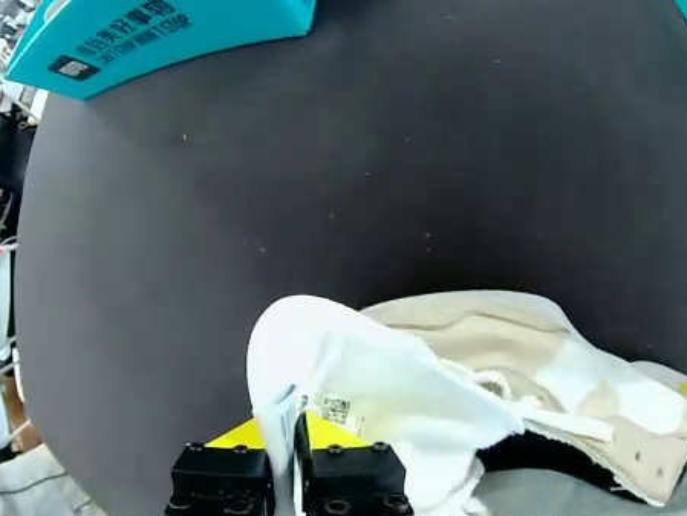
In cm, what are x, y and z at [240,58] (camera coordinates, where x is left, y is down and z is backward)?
(7.8, -17.2, -22.8)

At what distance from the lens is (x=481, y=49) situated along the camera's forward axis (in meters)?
0.175

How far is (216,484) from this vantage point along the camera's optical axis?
0.065m

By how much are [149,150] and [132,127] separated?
5.1 cm

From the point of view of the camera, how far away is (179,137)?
243mm

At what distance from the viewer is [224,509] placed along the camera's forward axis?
5.9 cm

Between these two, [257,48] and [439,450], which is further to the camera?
[257,48]

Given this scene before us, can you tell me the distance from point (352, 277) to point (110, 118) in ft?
1.105

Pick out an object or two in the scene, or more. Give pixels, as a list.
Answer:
- tongue [371, 372]

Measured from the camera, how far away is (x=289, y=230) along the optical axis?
0.684ft

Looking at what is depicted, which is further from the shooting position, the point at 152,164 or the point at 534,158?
the point at 152,164

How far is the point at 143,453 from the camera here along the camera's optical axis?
25.1 cm

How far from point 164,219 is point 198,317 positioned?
91mm

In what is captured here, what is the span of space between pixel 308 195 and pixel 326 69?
3.80 inches

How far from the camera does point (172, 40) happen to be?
8.19 inches

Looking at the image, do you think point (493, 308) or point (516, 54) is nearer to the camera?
point (493, 308)

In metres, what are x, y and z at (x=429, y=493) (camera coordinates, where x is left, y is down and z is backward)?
(-0.047, 0.110, -0.122)

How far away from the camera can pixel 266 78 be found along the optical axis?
0.220 metres
